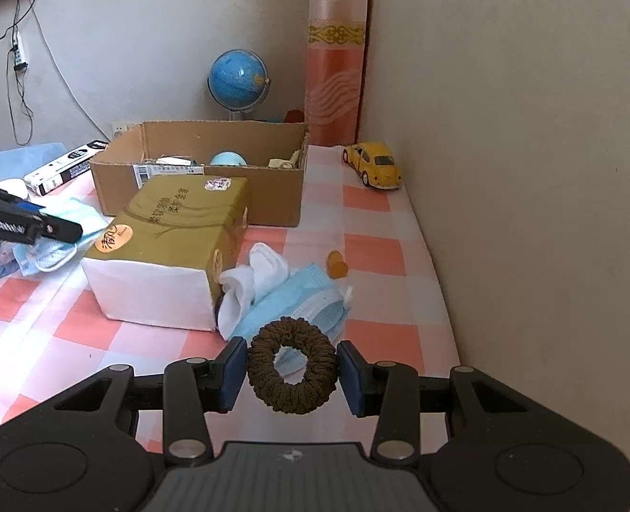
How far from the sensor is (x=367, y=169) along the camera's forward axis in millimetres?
437

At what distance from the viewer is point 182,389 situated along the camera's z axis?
0.252 ft

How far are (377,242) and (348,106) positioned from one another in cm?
66.9

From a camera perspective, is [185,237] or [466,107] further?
[466,107]

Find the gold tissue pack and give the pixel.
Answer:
[172,224]

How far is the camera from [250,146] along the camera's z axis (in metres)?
0.428

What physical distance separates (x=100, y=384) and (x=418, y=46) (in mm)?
486

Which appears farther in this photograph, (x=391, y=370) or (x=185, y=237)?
(x=185, y=237)

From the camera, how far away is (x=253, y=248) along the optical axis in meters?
0.257

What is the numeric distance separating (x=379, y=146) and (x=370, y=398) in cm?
41.6

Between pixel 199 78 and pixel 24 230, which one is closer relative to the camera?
pixel 24 230

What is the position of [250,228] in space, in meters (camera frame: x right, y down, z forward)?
(-0.064, -0.028, 0.345)

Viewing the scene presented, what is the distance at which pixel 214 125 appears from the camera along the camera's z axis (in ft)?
1.363

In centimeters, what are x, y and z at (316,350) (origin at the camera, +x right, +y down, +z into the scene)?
(0.1, 3.5, 13.0)

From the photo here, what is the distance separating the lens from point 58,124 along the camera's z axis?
1239 millimetres

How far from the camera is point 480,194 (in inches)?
9.71

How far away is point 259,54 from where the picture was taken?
114.9 centimetres

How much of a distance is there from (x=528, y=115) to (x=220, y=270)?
228 mm

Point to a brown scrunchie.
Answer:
(291, 365)
